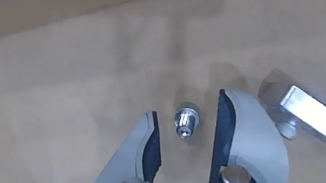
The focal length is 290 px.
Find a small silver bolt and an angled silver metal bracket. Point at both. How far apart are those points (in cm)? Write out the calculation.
Small silver bolt: at (186, 123), depth ≈ 13.8 cm
Angled silver metal bracket: at (323, 113), depth ≈ 11.5 cm
Difference in the image plane ≈ 5.3 cm
Depth difference = 13.8 − 11.5 = 2.3 cm
Straight-line distance = √(difference in the image plane² + depth difference²) = √(5.3² + 2.3²) = 5.8 cm
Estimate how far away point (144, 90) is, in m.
0.14
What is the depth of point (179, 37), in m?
0.13
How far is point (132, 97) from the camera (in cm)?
14.5
